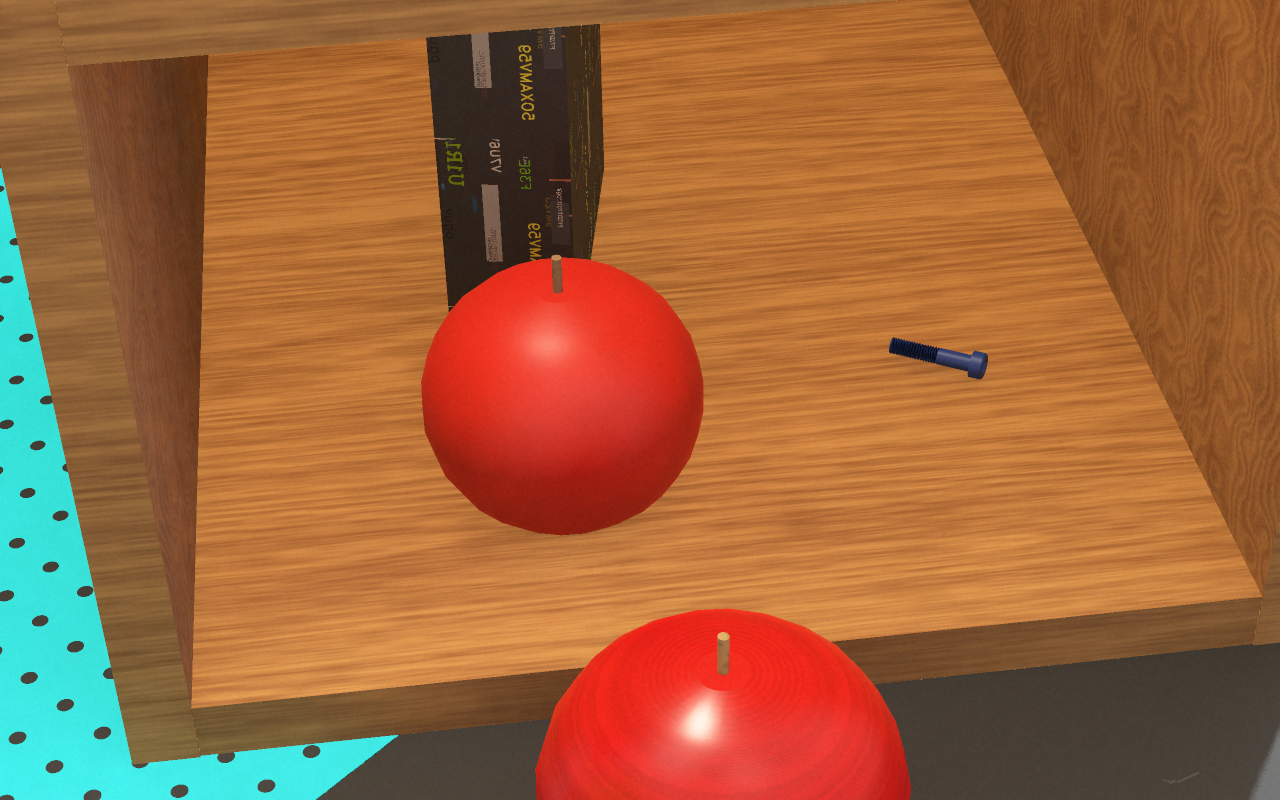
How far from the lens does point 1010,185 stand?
748 millimetres

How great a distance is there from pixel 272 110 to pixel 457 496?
21.3cm

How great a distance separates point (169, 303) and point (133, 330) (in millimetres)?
84

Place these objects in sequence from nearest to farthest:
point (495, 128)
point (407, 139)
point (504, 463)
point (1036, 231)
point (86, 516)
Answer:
1. point (86, 516)
2. point (504, 463)
3. point (495, 128)
4. point (1036, 231)
5. point (407, 139)

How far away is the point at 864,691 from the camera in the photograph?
50.9 cm

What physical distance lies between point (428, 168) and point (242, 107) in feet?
0.251

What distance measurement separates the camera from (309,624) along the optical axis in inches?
23.47

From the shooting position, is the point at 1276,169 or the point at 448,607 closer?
the point at 1276,169

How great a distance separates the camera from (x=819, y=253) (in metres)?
0.721

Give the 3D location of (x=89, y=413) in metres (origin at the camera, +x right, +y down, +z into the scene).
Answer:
(-0.120, 0.003, 0.514)

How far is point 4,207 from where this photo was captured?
778mm

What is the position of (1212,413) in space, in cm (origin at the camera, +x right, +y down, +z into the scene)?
(15.2, 0.4, 62.3)

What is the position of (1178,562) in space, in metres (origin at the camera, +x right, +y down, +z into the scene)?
(0.140, 0.042, 0.609)

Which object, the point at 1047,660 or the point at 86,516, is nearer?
the point at 86,516

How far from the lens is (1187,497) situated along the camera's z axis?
0.629 m

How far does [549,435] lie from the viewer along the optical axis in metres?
0.578

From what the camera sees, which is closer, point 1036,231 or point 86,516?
point 86,516

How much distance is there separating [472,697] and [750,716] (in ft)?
0.377

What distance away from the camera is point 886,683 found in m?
0.600

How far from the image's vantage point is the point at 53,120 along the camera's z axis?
1.535 feet

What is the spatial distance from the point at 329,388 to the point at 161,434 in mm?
111

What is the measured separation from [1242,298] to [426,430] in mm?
210

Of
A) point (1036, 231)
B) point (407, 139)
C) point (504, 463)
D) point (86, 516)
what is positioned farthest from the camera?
point (407, 139)
